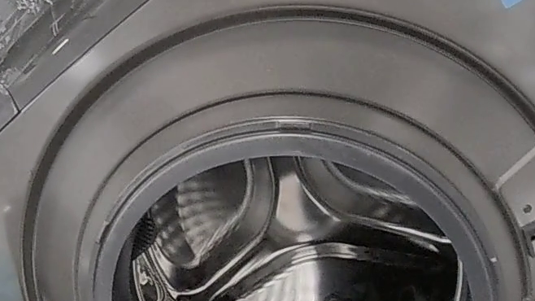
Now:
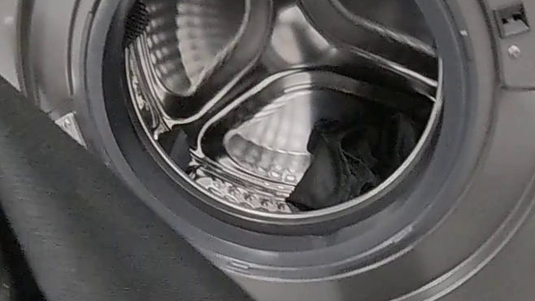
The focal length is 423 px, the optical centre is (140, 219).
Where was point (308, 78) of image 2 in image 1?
[315, 250]
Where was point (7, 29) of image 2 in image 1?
[10, 248]
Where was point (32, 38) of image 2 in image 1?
[36, 256]
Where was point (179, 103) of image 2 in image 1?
[183, 275]
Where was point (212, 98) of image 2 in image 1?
[218, 271]
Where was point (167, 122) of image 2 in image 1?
[171, 294]
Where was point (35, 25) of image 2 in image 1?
[38, 244]
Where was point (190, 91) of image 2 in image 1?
[195, 262]
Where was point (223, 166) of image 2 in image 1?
out of view
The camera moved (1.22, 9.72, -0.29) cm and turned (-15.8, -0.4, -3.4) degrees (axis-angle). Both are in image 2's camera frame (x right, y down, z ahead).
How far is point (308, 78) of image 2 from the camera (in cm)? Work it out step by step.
Match in image 1: (315, 250)
Lens distortion: too large to triangulate
Depth ≈ 54.7 cm
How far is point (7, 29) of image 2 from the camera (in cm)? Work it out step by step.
Match in image 1: (10, 248)
Lens distortion: too large to triangulate
Depth ≈ 37.4 cm
